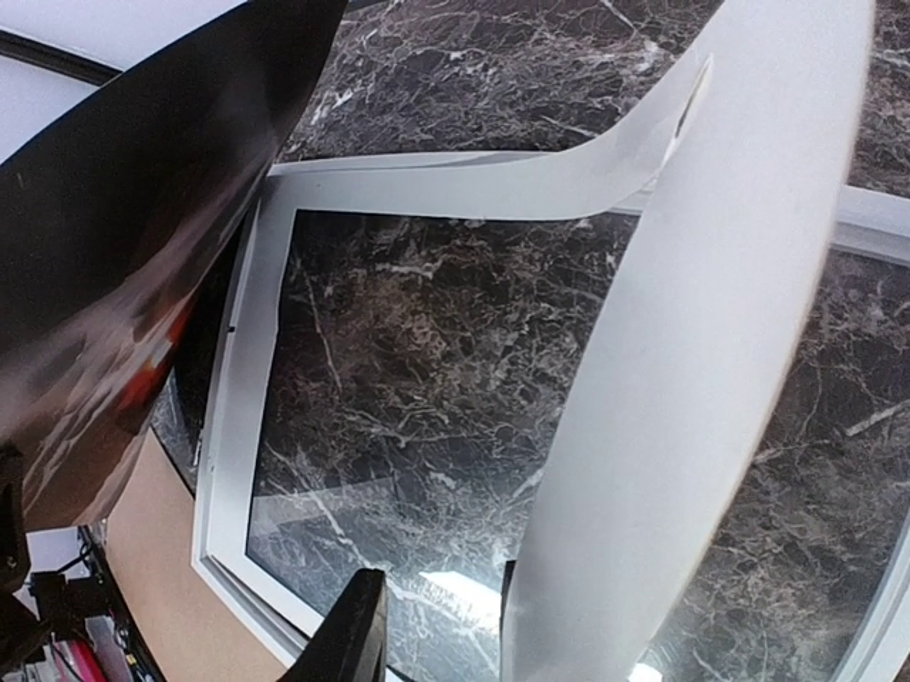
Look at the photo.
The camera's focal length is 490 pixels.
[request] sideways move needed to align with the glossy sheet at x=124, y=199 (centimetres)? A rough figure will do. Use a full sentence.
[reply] The lateral shift required before the jaws line up with the glossy sheet at x=124, y=199 is 12 centimeters left.
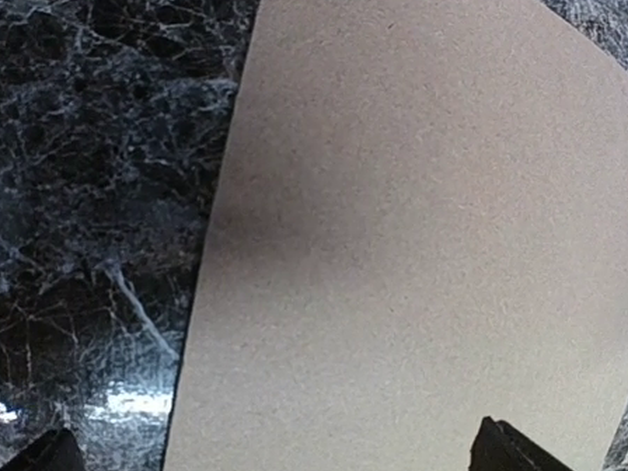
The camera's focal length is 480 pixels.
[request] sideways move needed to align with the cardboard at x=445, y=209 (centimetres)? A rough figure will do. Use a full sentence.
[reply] The lateral shift required before the jaws line up with the cardboard at x=445, y=209 is 6 centimeters right.
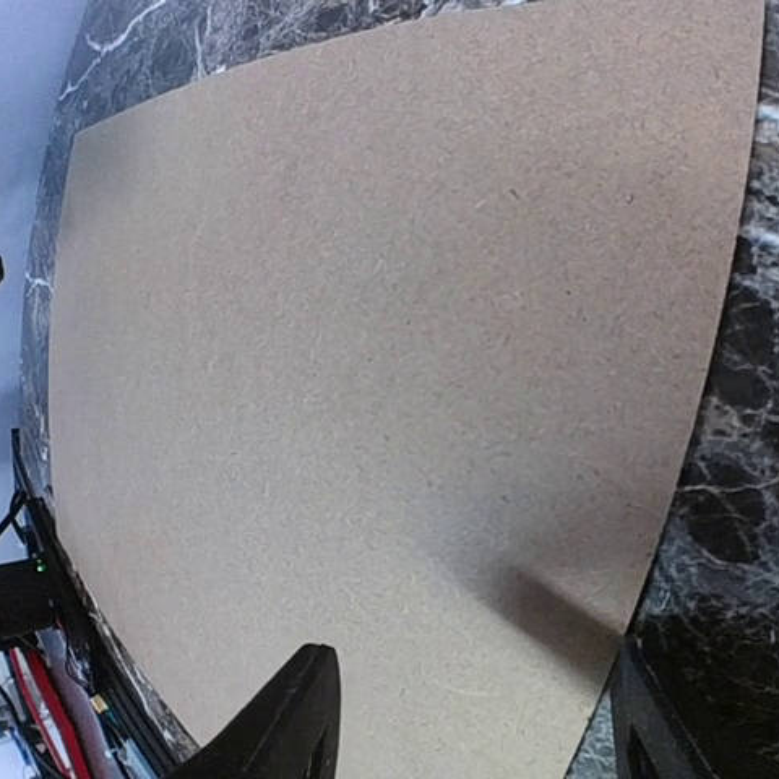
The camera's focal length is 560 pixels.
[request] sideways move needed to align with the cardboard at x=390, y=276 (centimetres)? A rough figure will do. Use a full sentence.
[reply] The lateral shift required before the jaws line up with the cardboard at x=390, y=276 is 2 centimeters left.
